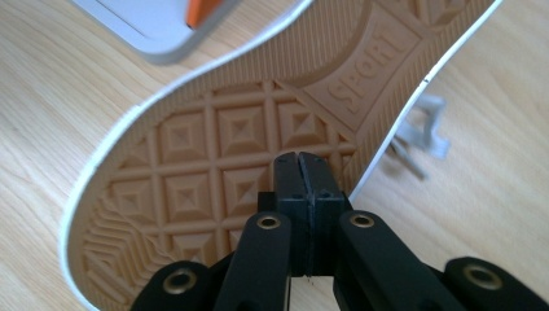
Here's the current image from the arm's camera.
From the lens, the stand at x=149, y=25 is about 17.4 cm away.
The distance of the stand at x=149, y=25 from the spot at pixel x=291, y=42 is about 11.0 cm.
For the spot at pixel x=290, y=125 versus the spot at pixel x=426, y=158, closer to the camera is the spot at pixel x=290, y=125.
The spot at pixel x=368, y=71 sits 11.6 cm from the camera.
